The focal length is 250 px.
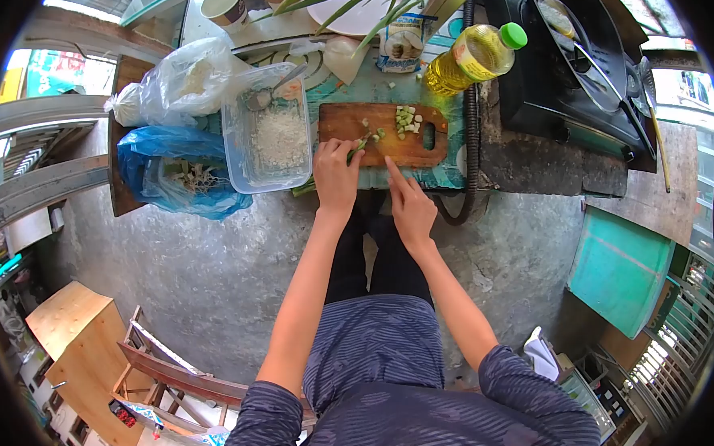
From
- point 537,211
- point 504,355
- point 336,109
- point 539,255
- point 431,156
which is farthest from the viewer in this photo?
point 539,255

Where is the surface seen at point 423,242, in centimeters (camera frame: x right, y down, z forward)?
(11.1, 3.2, 40.7)

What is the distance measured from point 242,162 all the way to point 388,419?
42.7 centimetres

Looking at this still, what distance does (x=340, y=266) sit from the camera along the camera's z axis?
69.3cm

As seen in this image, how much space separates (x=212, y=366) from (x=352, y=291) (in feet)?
6.641

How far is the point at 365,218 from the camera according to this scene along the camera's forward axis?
48.90 inches

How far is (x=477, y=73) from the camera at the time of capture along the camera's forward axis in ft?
0.841

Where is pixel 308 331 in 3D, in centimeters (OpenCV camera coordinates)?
(-6.7, 14.9, 31.2)

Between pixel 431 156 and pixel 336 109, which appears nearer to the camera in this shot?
pixel 336 109

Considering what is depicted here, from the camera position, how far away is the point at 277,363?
0.256 meters

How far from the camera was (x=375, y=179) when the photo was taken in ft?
1.479

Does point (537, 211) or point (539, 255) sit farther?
point (539, 255)

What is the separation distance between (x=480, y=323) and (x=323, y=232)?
27.7 centimetres

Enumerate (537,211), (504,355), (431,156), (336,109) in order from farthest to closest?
(537,211) → (431,156) → (336,109) → (504,355)

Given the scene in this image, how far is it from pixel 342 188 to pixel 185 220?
1.407 meters

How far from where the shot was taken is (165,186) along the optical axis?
0.360 meters

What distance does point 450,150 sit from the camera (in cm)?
44.8

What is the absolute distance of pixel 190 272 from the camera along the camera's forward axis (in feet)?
4.580

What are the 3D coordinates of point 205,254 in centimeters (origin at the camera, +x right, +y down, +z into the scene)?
(-97.0, 20.8, 135.9)

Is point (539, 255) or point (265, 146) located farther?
point (539, 255)

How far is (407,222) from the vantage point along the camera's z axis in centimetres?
40.1

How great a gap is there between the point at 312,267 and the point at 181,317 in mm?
2023

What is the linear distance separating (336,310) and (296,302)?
23.4cm
